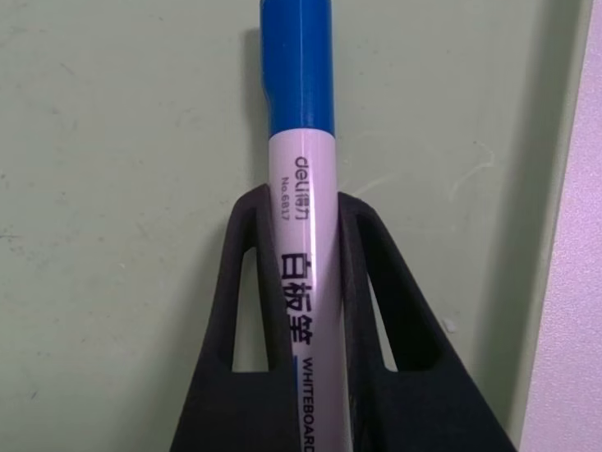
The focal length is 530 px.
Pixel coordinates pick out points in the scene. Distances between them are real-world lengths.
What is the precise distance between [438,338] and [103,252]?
0.073 m

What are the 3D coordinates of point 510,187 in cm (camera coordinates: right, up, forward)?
(4.7, 0.9, 12.3)

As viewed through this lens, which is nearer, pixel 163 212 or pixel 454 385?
pixel 454 385

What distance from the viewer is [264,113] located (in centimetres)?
12.4

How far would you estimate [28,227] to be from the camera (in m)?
0.114

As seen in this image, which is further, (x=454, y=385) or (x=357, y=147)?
(x=357, y=147)

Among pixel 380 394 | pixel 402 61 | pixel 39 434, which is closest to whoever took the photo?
pixel 380 394

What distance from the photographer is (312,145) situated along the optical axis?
4.16 inches

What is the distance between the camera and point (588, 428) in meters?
0.115

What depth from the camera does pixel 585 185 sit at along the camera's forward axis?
0.126m

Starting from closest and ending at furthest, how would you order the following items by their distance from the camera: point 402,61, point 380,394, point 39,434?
point 380,394, point 39,434, point 402,61

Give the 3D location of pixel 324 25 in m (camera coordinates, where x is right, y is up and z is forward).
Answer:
(0.005, 0.042, 0.113)

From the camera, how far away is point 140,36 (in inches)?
4.95

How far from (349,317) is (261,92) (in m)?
0.060

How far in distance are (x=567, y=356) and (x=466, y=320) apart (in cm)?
2.3

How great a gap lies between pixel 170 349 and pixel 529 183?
8.8cm

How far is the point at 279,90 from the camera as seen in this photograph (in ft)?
0.357

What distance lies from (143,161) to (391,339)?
0.067 metres

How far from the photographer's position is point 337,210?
0.353 feet

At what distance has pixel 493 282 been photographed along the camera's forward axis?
0.389 feet

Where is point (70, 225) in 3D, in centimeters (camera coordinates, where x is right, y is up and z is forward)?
(-5.2, 0.0, 11.5)
